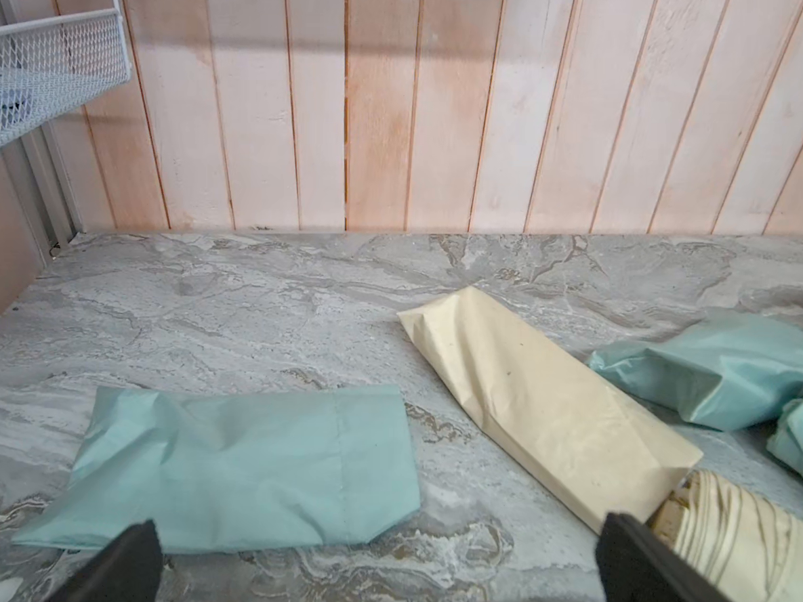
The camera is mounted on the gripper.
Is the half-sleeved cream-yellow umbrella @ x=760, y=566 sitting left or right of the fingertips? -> That's right.
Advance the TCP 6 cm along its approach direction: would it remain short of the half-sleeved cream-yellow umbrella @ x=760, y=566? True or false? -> False
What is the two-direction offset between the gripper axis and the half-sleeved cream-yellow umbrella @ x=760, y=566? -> It's 14.1 cm to the right and 7.7 cm down.
